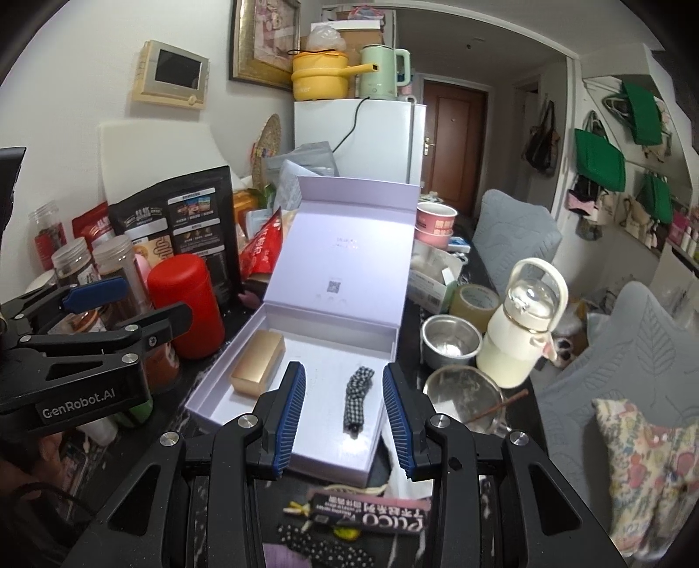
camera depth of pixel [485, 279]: 25.1 inches
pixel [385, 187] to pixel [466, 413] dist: 14.7 inches
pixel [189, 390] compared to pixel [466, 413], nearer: Pixel [466, 413]
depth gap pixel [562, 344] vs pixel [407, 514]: 42.6 inches
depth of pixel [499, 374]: 13.1 inches
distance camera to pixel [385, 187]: 17.2 inches
